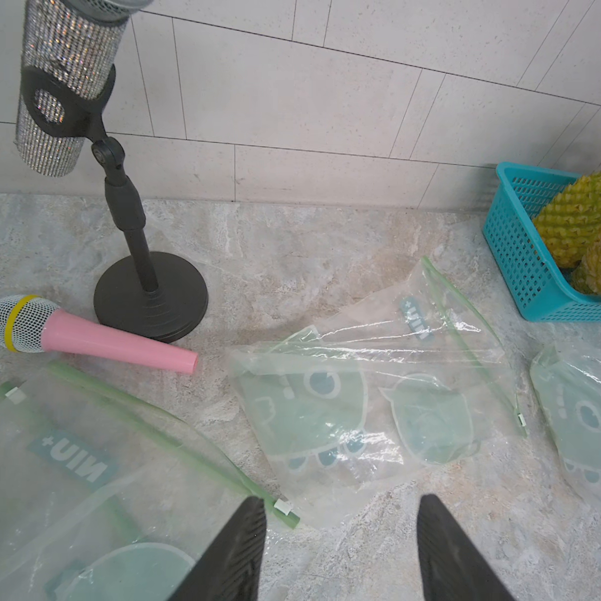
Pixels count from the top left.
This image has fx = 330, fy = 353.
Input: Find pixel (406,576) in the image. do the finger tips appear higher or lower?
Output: higher
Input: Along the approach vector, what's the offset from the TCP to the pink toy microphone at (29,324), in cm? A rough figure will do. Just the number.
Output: 19
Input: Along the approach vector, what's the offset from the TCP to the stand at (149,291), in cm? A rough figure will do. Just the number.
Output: 27
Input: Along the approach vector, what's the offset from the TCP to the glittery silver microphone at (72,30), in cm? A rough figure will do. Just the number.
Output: 15
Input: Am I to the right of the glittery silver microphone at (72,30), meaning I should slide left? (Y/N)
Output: Y
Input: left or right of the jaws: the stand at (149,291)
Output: left
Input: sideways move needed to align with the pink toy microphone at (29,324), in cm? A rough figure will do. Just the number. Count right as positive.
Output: -27
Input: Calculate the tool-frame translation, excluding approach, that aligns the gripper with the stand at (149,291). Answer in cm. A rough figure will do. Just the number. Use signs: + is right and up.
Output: (-21, -5)
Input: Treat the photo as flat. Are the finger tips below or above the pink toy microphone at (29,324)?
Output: below
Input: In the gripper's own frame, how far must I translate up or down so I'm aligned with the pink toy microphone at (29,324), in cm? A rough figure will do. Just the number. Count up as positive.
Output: -5
